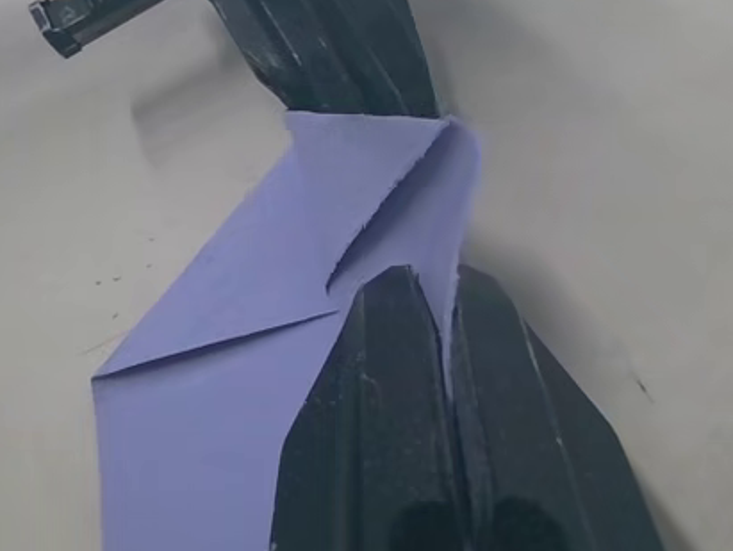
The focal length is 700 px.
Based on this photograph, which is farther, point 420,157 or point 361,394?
point 420,157

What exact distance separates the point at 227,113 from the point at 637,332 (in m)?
0.114

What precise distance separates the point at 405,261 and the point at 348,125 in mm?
32

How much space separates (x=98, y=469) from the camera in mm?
120

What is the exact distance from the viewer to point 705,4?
14.4cm

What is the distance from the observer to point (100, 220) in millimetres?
166

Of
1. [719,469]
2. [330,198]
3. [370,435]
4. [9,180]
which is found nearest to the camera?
[370,435]

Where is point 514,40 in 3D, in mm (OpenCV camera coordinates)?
(34, -54, 156)

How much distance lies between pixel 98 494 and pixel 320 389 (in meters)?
0.064

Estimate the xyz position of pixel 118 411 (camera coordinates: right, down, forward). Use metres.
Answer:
(-0.044, 0.024, 0.125)

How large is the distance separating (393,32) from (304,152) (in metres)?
0.028

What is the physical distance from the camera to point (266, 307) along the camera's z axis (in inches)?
4.93

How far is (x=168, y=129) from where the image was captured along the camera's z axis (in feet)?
0.588

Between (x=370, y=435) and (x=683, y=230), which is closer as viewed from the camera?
(x=370, y=435)

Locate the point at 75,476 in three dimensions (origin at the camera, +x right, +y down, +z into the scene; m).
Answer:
(-0.050, 0.034, 0.123)

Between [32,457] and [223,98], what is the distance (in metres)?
0.097

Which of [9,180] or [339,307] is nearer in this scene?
[339,307]

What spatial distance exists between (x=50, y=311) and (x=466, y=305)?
10.7 cm

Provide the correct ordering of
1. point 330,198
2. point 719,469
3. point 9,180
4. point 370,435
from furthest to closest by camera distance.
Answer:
1. point 9,180
2. point 330,198
3. point 719,469
4. point 370,435

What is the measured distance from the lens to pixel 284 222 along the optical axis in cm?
13.3

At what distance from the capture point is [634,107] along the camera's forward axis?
0.437 ft

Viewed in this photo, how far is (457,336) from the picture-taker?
7.7cm

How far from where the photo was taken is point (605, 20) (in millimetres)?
151
